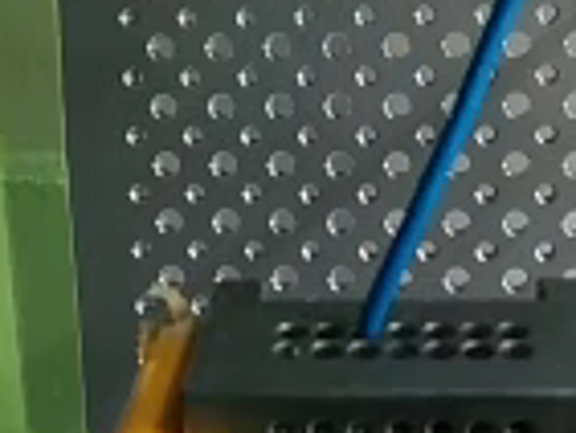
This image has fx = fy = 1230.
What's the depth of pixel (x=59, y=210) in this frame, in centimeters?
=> About 43.5 cm.
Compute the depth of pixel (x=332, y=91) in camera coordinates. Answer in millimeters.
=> Its depth is about 412 mm.
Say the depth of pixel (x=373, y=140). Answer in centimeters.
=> Approximately 41.3 cm.
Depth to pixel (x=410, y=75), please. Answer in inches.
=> Approximately 16.0 in.
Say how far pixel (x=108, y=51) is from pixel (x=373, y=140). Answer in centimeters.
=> It comes to 9.5 cm.
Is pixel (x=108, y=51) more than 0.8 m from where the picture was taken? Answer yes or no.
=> No
